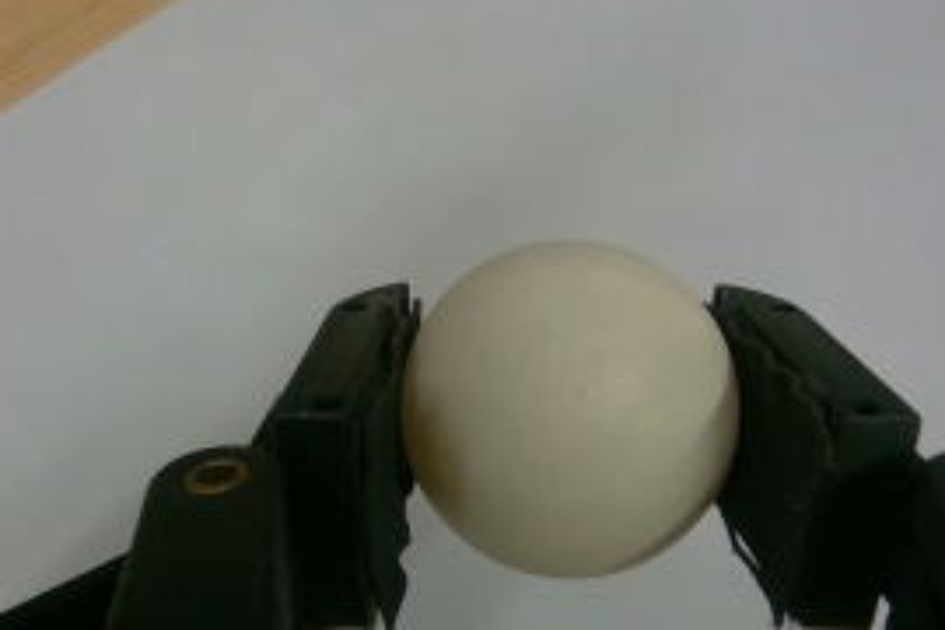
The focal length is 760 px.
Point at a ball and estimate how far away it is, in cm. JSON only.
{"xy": [568, 379], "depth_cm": 7.4}
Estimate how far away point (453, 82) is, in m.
0.241
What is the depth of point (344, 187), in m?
0.225
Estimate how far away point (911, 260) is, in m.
0.220
